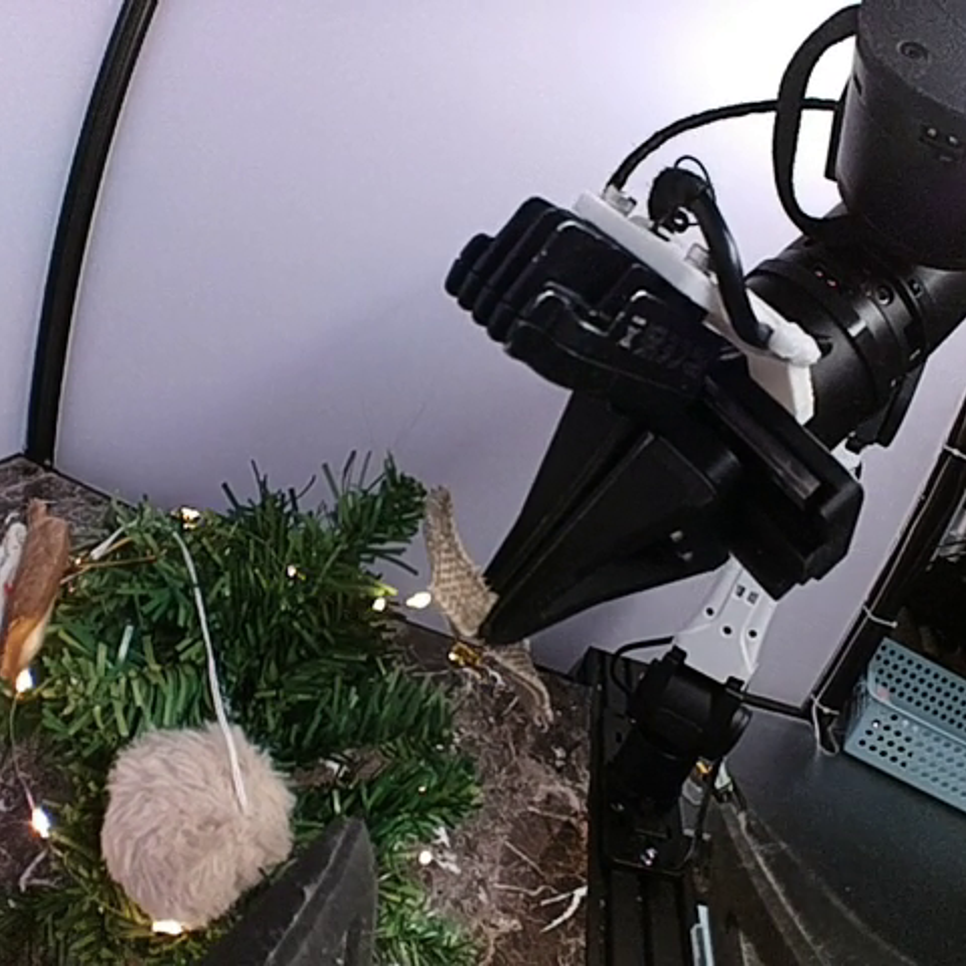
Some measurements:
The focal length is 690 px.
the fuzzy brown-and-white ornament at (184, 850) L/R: Left
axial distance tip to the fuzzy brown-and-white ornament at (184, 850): 1.0 in
